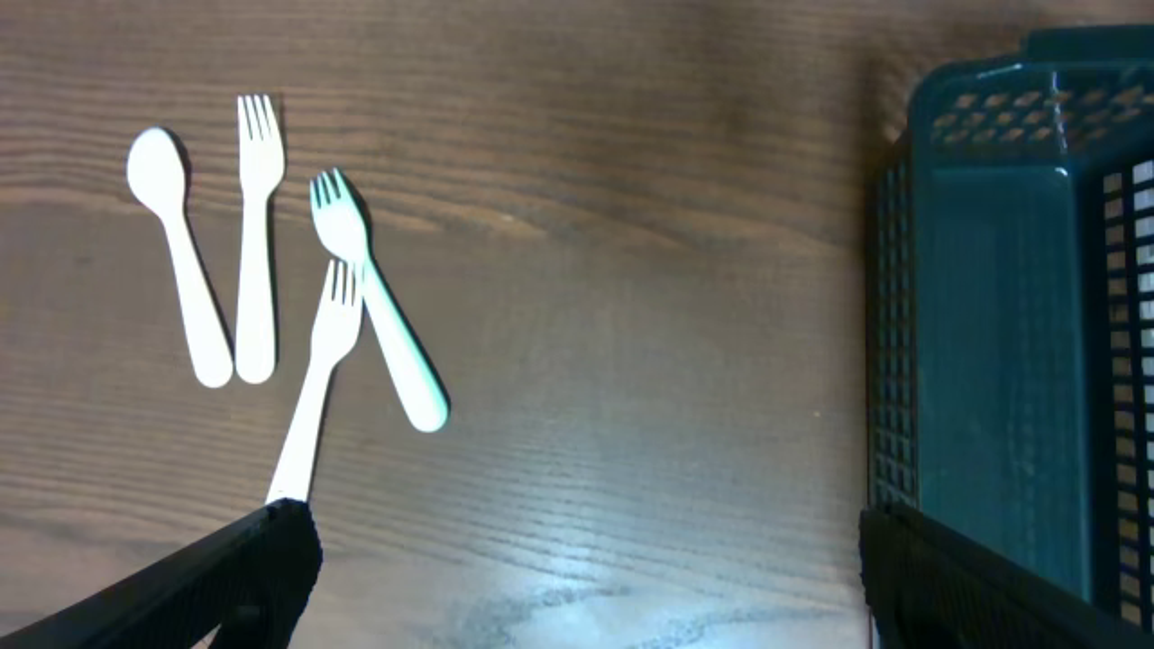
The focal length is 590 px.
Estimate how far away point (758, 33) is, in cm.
31.7
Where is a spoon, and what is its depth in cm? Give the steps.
Pixel: (154, 155)
Edges: (142, 134), (228, 381)
Apparent span = √((228 − 142)² + (381 − 134)²) = 262 px
True span ≈ 15.9 cm
Depth = focal length × true span ÷ apparent span = 590 × 15.9 ÷ 262 = 35.8 cm
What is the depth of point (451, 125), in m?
0.332
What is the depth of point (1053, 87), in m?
0.225
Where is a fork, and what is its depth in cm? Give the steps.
Pixel: (262, 150)
Edges: (259, 383), (261, 96)
Apparent span = √((261 − 259)² + (383 − 96)²) = 287 px
True span ≈ 16.9 cm
Depth = focal length × true span ÷ apparent span = 590 × 16.9 ÷ 287 = 34.7 cm
